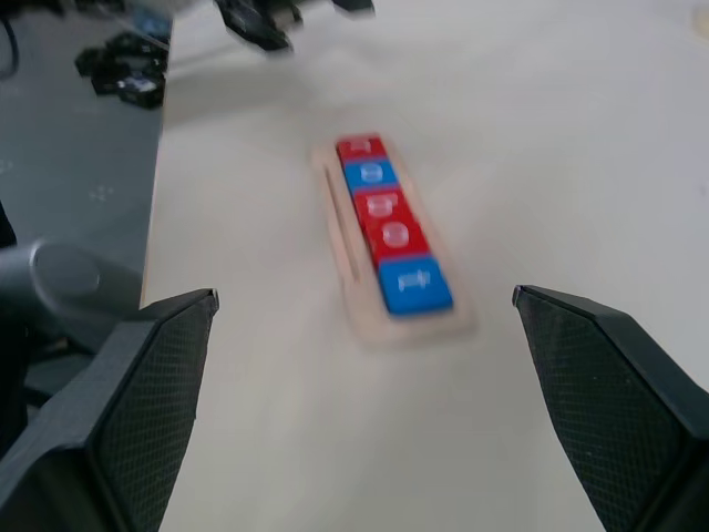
I'd like the distance from the camera to the point at 641,450. In centimeters, please. Use a full sentence. In this image, the depth of the point at 641,450 is roughly 6.2 cm.
Identify the one closer to the camera: the point at 195,395 or the point at 72,396. Use a full sentence. In the depth comparison of the point at 195,395 and the point at 72,396, the closer one is the point at 72,396.
I'd like to know which is nearer the camera: the point at 596,497 or the point at 330,285. Use a full sentence. Weighing the point at 596,497 against the point at 330,285 for camera distance, the nearer is the point at 596,497.
Roughly how far is the point at 330,285 from the point at 635,487 in the actual scene? In centimeters, please. Use a full sentence. The 3D distance between the point at 330,285 and the point at 635,487 comes to 17.8 cm.
